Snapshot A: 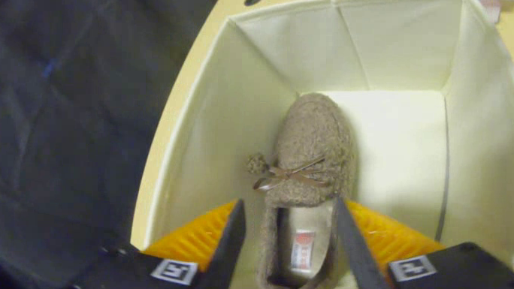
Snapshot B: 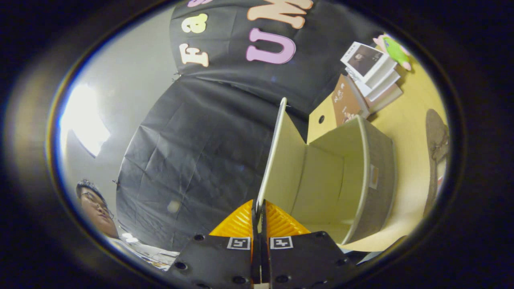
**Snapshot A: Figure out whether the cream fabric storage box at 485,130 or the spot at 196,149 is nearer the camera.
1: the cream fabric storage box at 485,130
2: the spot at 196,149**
1

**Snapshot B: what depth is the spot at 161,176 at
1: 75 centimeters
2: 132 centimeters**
1

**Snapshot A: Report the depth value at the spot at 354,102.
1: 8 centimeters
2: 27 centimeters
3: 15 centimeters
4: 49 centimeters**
2

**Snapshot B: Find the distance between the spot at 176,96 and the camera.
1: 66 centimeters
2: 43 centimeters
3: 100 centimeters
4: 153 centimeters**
3

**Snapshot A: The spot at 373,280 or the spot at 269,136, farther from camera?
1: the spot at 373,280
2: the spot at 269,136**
2

